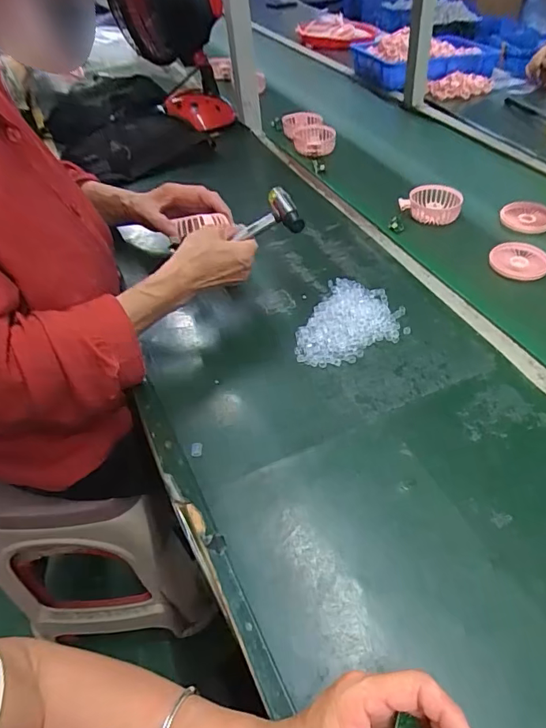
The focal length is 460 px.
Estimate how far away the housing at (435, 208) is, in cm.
78.0
